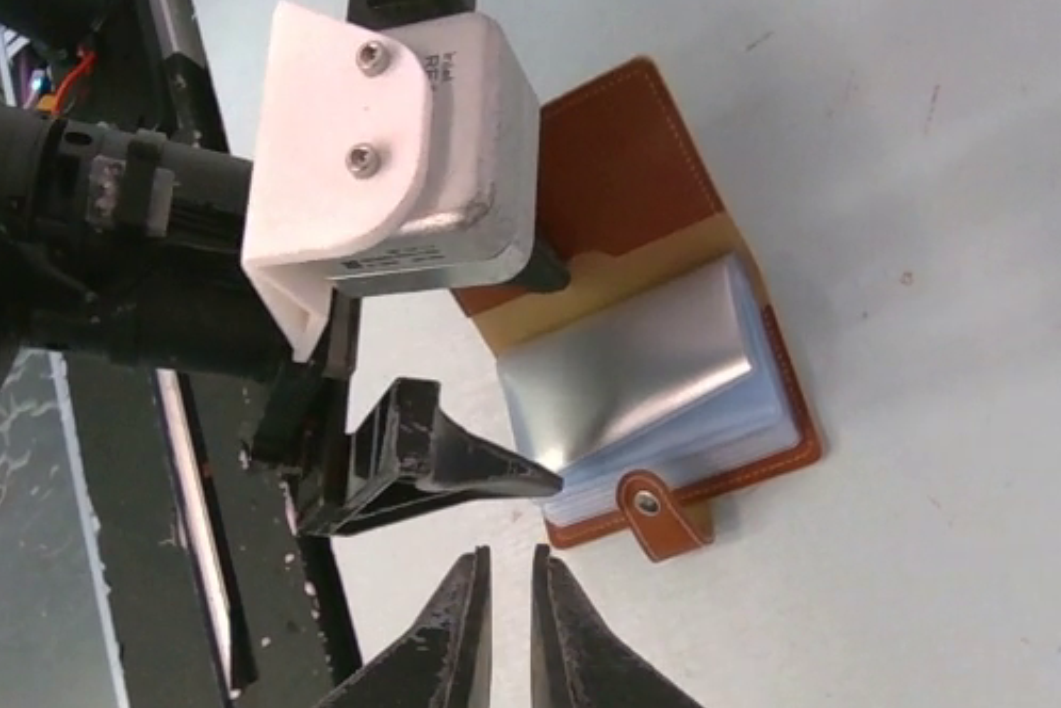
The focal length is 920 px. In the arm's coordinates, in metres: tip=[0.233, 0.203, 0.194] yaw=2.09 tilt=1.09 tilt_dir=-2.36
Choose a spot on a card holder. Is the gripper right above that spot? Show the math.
Card holder: pixel (659, 404)
Where the gripper would land: (752, 582)
Offset right in the picture ≈ -0.023 m
Offset up in the picture ≈ 0.058 m
Picture right, in the arm's axes = (cos(yaw), sin(yaw)) = (cos(2.09), sin(2.09)) = (-0.496, 0.868)
Picture up, in the arm's axes = (-sin(yaw), cos(yaw)) = (-0.868, -0.496)
Move = offset right × picture right + offset up × picture up = -0.023 × (-0.496, 0.868) + 0.058 × (-0.868, -0.496) = (-0.039, -0.049) m
New position = tip + move = (0.233, 0.203) + (-0.039, -0.049) = (0.194, 0.154) m
Distance to move = √((-0.039)² + (-0.049)²) = 0.063 m
Lined up (within 0.02 m)? 0.063 ≥ 0.02, so no
